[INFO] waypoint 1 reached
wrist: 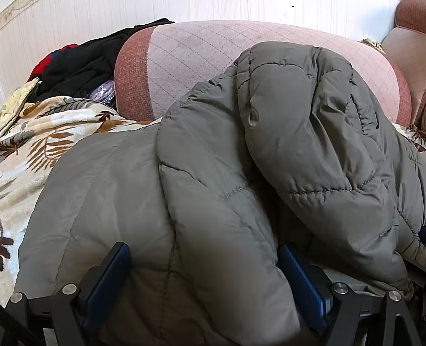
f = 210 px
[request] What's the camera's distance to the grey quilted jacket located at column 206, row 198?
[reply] 9.7 centimeters
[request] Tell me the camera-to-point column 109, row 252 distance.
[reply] 8.6 centimeters
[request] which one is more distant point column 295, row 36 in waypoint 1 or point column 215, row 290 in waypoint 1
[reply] Point column 295, row 36 in waypoint 1
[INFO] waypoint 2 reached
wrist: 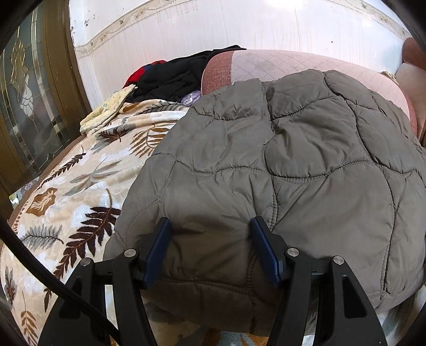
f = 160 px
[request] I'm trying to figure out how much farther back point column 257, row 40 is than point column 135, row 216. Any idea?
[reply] 33.7 centimeters
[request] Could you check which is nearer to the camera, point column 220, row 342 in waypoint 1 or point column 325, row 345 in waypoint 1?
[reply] Point column 325, row 345 in waypoint 1
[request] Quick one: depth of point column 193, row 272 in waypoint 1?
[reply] 8.2 centimeters
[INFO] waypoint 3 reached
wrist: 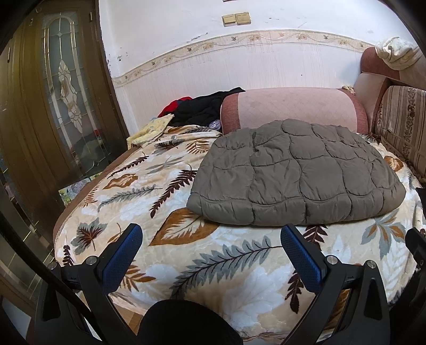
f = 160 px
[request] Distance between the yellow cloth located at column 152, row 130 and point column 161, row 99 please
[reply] 33.8 centimeters
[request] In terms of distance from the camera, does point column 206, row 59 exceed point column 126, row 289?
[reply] Yes
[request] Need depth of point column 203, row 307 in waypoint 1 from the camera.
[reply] 7.6 centimeters
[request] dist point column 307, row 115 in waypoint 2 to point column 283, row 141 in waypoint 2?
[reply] 4.4 centimeters
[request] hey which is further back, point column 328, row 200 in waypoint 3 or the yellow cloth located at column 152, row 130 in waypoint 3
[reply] The yellow cloth located at column 152, row 130 in waypoint 3
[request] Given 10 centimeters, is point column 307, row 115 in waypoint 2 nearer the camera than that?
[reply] No
